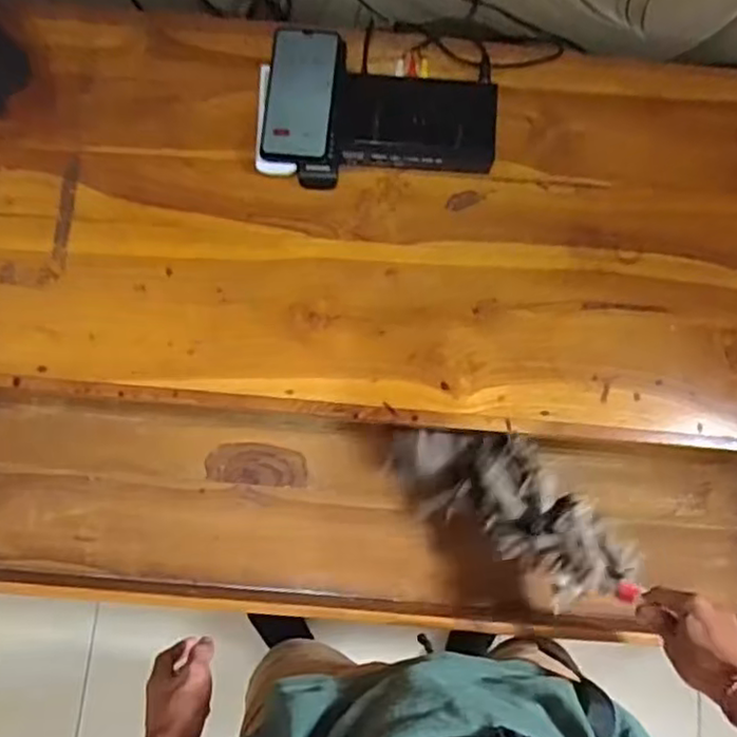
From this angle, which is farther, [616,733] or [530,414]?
[530,414]

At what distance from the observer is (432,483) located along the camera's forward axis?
79.6 cm

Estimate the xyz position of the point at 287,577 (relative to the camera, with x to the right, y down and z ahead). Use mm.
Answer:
(-98, 254, 836)

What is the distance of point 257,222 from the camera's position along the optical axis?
0.767 meters

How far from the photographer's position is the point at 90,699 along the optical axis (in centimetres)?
136.5

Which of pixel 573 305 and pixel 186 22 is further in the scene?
pixel 186 22

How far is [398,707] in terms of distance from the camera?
18.22 inches

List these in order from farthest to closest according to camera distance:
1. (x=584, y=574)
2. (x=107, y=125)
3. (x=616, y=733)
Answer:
(x=107, y=125) > (x=584, y=574) > (x=616, y=733)

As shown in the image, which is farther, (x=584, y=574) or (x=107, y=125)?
(x=107, y=125)

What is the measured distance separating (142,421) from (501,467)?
43.6cm

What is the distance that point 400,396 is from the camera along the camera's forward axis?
74.1 centimetres

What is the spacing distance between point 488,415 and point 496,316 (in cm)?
10.9

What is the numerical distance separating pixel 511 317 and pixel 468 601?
34.4 centimetres

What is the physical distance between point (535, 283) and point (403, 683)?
44.2 cm

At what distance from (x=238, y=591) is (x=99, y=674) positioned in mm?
756

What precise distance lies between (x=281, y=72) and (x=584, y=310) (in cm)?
42.4

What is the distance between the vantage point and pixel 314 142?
75.0 cm

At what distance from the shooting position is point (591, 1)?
788 millimetres

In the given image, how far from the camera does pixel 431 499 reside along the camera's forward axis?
31.61 inches

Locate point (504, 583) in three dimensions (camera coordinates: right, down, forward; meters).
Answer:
(0.160, 0.254, 0.811)

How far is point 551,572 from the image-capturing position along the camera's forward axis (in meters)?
0.712

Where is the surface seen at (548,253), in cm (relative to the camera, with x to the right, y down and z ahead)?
(20.0, -12.7, 76.2)

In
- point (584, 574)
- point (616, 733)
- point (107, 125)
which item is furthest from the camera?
point (107, 125)
